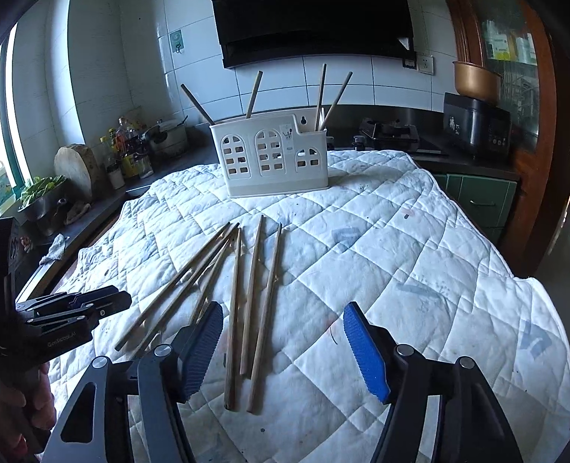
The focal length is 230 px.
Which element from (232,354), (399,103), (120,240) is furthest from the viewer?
(399,103)

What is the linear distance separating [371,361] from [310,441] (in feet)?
0.314

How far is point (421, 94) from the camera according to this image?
869 mm

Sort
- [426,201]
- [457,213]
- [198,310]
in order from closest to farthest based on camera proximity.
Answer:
[198,310]
[457,213]
[426,201]

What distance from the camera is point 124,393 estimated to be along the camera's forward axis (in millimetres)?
53

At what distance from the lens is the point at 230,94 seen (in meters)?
0.991

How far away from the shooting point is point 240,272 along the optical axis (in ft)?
0.834

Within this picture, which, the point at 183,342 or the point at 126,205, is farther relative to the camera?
the point at 126,205

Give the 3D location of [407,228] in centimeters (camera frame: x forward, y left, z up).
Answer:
(28.4, -16.7, 0.7)

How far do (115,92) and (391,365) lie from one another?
1473 mm

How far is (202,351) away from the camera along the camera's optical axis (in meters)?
0.082

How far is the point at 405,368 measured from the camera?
0.061 m

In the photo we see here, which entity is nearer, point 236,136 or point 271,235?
point 271,235

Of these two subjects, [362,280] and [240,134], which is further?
[240,134]

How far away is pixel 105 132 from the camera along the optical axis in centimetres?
81.4

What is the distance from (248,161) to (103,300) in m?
0.308

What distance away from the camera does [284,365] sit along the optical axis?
0.160m

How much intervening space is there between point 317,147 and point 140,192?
69.4 cm

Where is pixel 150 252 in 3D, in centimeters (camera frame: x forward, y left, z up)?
(31.3, 20.9, -3.0)

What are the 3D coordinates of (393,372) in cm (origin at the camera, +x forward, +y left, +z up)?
(6.3, -3.9, -4.9)

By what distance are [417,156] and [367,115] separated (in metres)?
0.487

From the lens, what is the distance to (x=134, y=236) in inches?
14.48

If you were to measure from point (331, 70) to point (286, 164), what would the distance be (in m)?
0.855
